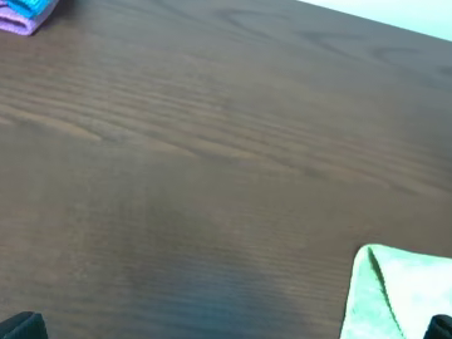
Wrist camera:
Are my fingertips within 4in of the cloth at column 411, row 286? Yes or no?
no
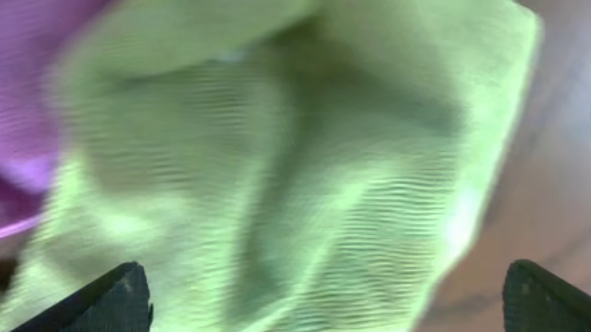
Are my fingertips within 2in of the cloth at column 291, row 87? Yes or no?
no
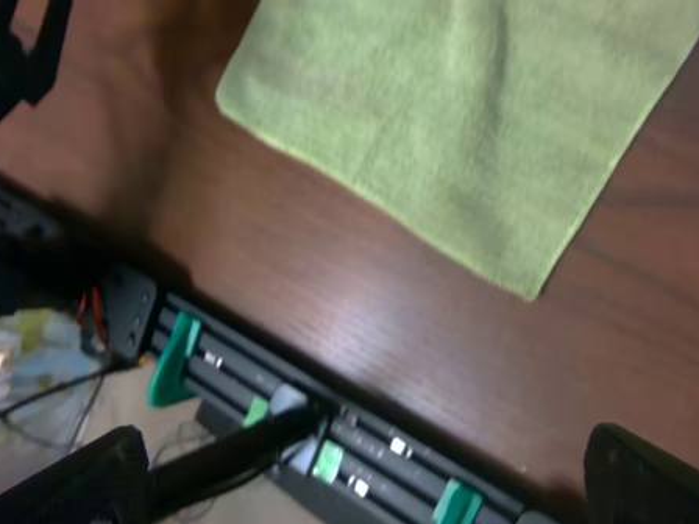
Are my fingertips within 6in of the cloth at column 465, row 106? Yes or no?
no
